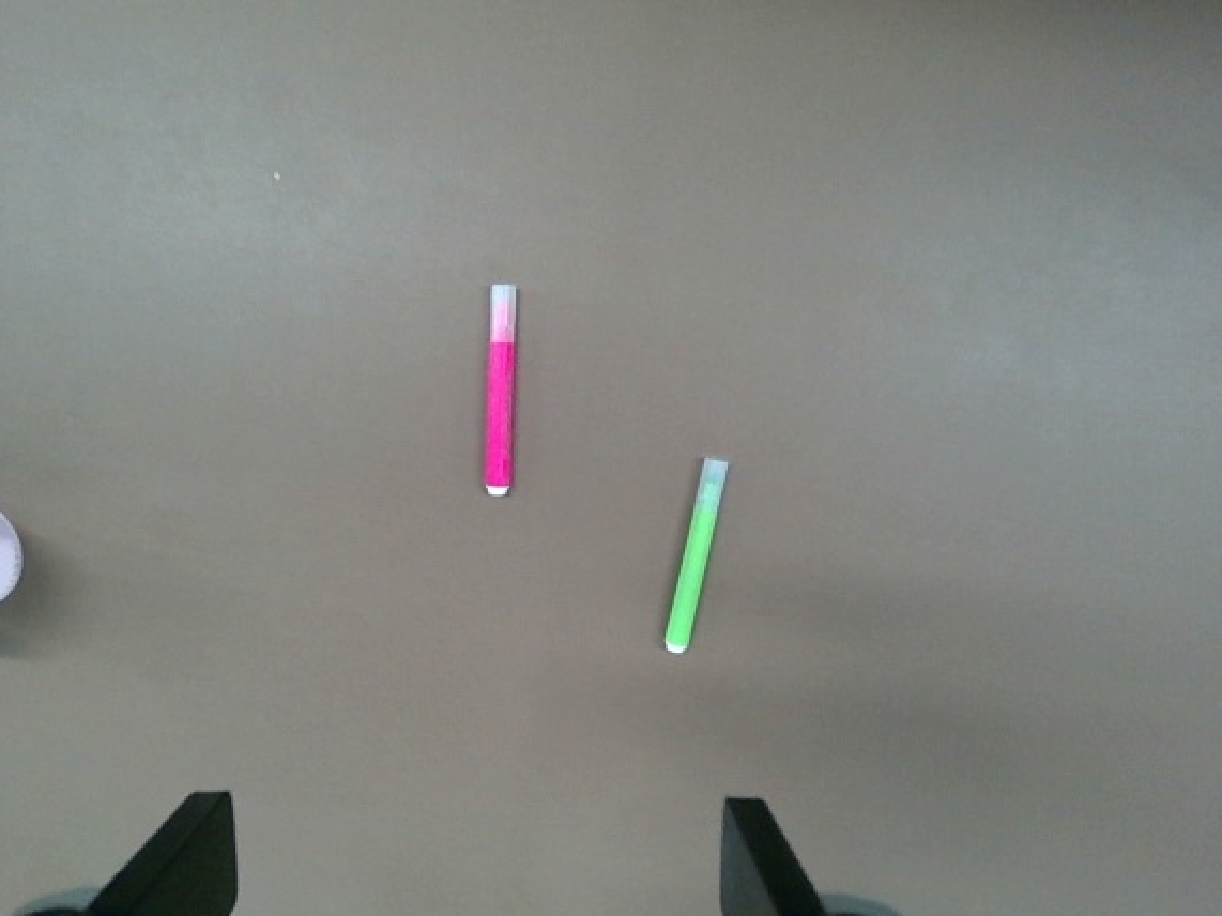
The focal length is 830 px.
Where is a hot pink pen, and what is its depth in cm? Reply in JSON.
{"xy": [501, 294], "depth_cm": 51.5}
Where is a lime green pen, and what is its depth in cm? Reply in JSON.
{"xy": [715, 469], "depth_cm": 53.4}
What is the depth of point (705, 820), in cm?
58.8
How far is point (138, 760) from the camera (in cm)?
59.4
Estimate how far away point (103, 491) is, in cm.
55.6
